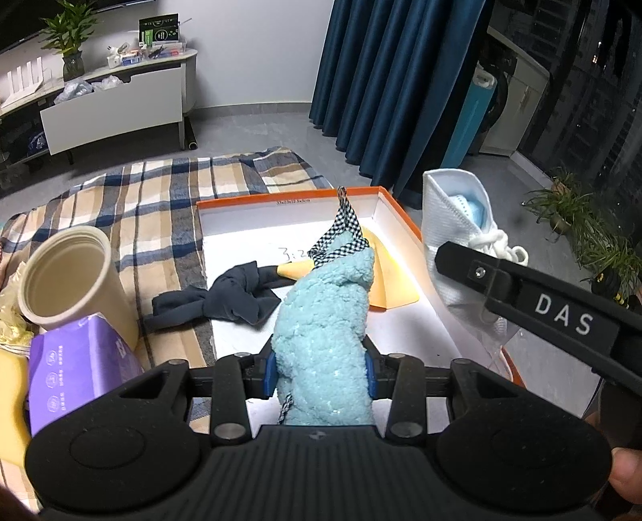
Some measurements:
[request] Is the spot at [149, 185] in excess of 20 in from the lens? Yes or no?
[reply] No
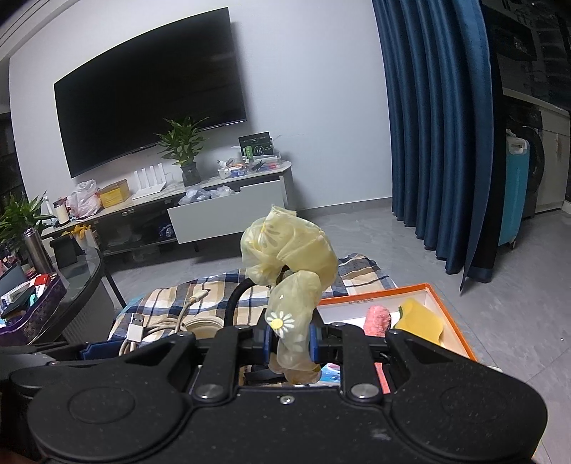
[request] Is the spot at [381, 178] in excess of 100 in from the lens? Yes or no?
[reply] No
